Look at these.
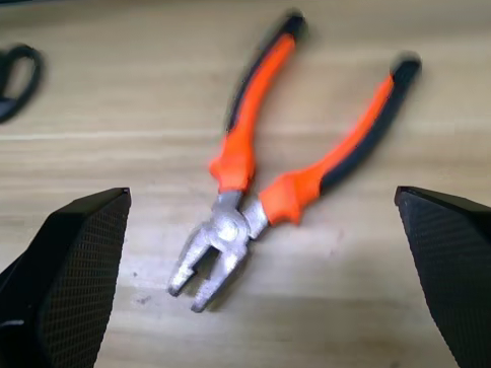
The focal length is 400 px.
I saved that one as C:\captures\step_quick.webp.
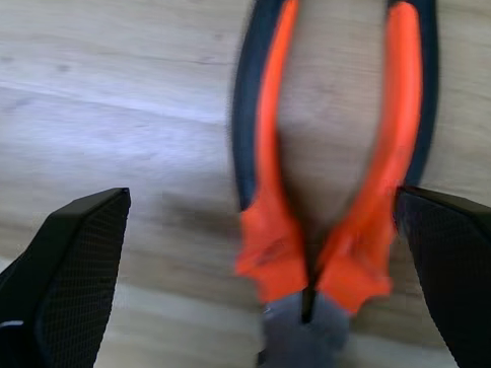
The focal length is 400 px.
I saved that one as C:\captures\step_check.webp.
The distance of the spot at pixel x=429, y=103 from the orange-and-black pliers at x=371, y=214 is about 0.04 m.
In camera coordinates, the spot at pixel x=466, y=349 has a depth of 0.08 m.
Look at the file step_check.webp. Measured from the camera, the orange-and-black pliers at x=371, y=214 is 0.11 m away.
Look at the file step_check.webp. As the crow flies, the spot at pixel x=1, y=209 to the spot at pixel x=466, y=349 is 0.14 m.
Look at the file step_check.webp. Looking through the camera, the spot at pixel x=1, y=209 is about 0.13 m away.
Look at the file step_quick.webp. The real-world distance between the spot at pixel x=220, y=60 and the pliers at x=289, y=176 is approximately 0.09 m.
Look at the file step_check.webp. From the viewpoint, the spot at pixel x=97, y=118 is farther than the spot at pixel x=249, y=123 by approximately 0.02 m.
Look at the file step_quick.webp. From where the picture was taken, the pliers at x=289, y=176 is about 0.19 m away.
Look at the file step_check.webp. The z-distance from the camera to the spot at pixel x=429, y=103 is 0.11 m.
